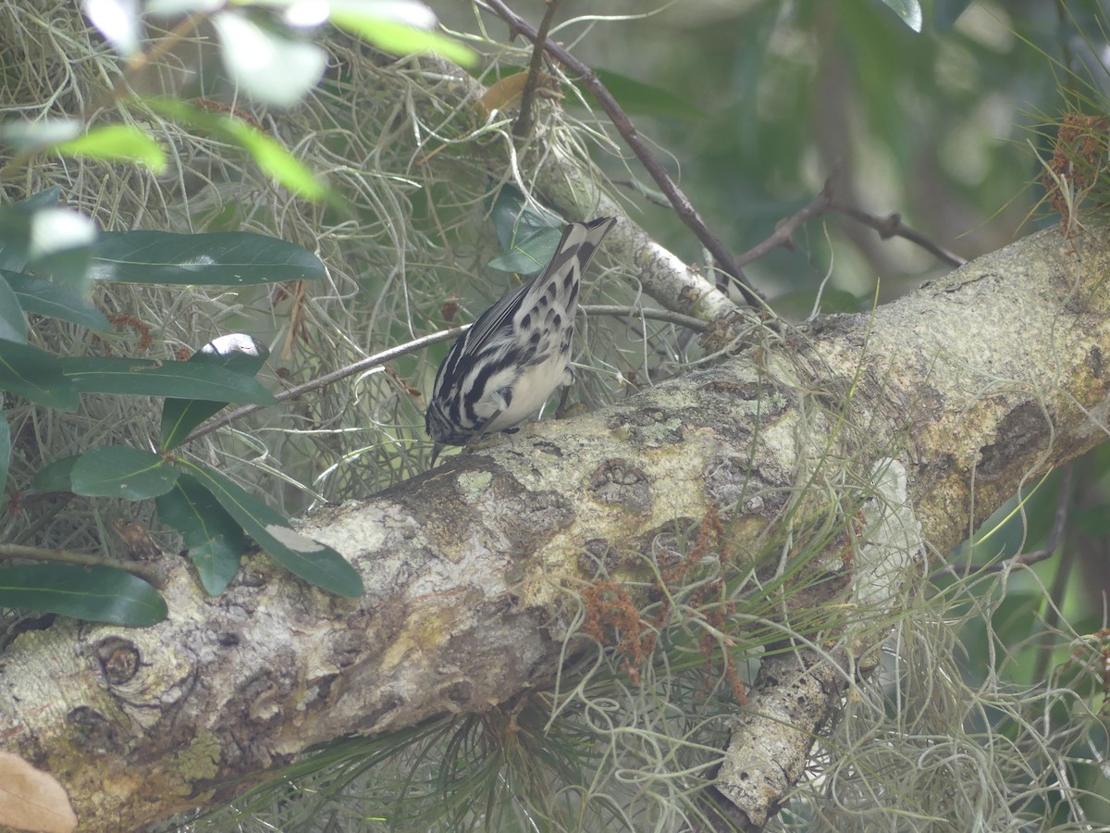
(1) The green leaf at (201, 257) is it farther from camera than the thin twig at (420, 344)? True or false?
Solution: false
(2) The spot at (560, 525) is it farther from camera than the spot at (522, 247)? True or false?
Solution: false
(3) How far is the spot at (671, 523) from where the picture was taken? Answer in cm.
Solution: 53.5 cm
